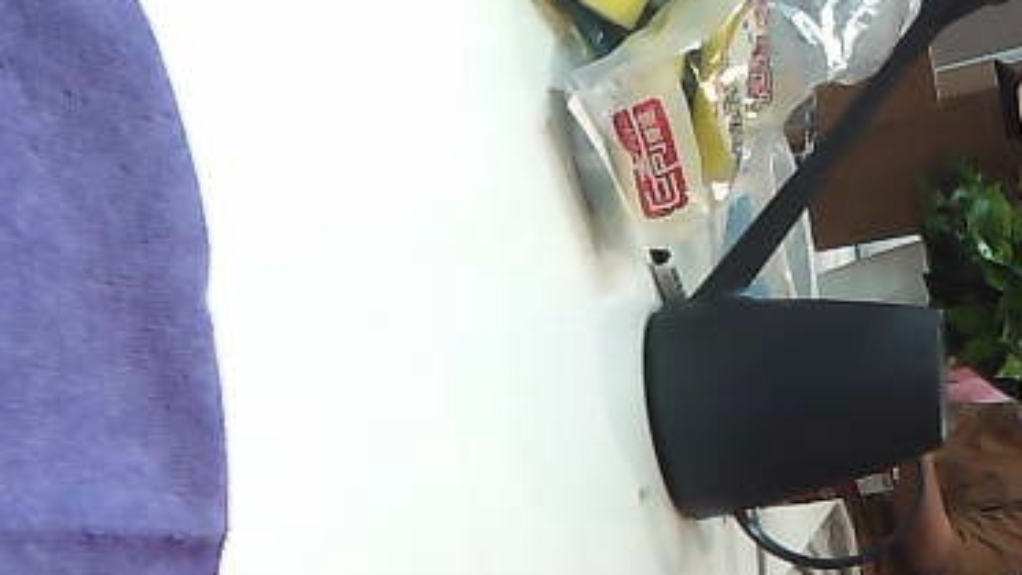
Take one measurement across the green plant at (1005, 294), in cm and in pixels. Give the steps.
Actual size ~ 20.6 cm
Endpoints: (1005, 190), (1005, 379)
Apparent size = 379 - 190 = 189 px
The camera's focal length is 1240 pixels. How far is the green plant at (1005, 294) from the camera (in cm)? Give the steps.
Depth = focal length * actual size / apparent size = 1240 * 20.6 / 189 = 135.2 cm
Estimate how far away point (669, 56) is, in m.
0.690
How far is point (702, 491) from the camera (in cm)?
80.1
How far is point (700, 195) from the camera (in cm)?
71.3
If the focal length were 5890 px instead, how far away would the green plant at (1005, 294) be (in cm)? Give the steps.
Depth = focal length * actual size / apparent size = 5890 * 20.6 / 189 = 642.0 cm
